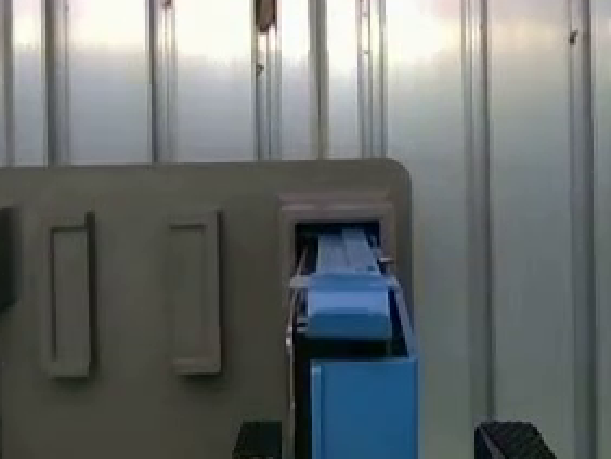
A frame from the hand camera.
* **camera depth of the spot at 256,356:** 32.7 cm.
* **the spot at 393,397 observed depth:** 17.3 cm.
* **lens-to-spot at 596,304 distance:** 33.4 cm.
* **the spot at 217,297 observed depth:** 31.8 cm.
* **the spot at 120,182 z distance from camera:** 32.2 cm.
